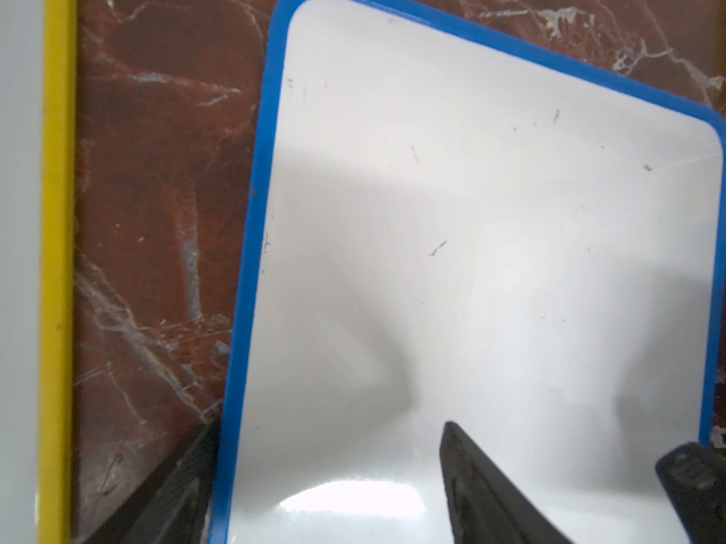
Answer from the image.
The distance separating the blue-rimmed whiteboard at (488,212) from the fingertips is 9.1 centimeters.
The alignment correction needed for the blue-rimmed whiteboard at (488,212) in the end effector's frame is 5.9 centimeters right and 5.2 centimeters up.
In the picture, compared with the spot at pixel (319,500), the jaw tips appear higher.
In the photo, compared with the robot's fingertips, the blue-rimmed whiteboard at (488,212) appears higher.
